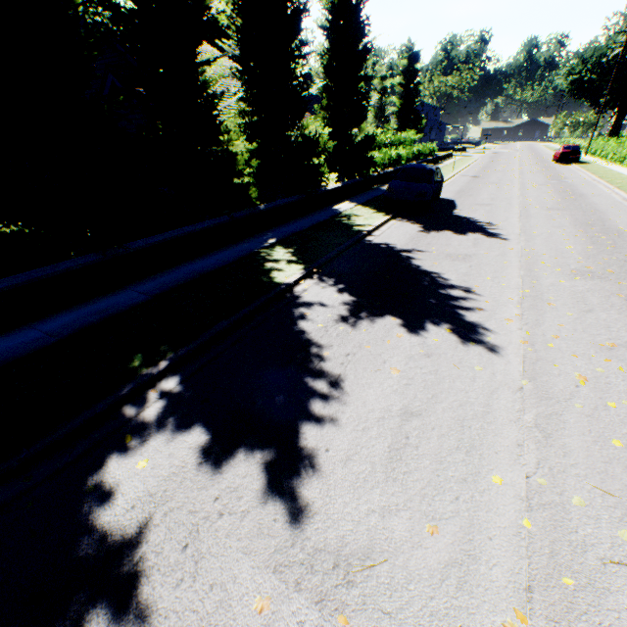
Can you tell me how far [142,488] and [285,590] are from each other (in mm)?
1629

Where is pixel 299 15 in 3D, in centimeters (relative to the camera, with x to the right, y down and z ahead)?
(-48, -1001, 1052)

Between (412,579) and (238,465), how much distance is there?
69.7 inches

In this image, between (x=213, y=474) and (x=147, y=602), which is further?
(x=213, y=474)

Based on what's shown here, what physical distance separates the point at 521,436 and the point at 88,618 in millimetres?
4069

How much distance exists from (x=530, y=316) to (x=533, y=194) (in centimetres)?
1476

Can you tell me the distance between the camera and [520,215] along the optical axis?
12445 millimetres

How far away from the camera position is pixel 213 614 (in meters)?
2.17

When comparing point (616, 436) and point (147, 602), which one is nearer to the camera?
point (147, 602)

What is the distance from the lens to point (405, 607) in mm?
2178

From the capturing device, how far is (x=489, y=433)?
3426 millimetres

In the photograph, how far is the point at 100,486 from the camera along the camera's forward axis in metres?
3.02

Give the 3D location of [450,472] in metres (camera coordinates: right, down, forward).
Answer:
(1.32, 1.54, 3.04)

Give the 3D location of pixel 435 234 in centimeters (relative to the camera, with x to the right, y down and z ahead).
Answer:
(401, -259, 1030)

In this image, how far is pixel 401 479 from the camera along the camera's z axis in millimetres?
2992

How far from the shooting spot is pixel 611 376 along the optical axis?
4172 millimetres

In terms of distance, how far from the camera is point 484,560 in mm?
2404

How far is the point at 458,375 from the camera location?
14.0ft

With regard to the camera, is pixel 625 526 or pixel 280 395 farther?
pixel 280 395

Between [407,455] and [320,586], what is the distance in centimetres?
140

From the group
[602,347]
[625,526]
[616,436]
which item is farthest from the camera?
[602,347]

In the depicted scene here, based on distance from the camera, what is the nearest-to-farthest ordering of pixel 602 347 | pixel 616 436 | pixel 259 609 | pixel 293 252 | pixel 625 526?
pixel 259 609
pixel 625 526
pixel 616 436
pixel 602 347
pixel 293 252

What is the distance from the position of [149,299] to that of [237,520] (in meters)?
4.95
